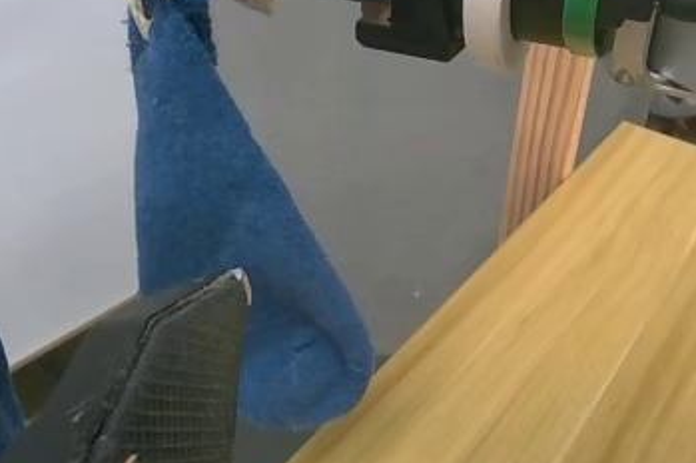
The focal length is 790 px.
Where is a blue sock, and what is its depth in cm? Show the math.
Location: (218, 210)
Endpoints: (140, 255), (284, 187)
Size in pixels = √((284 - 140)² + (255 - 187)²) = 159 px
Real size ≈ 4.8 cm
Depth = focal length × real size / size in pixels = 790 × 4.8 / 159 = 23.8 cm
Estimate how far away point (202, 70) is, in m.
0.214
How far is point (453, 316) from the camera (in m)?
0.411
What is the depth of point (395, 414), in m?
0.360
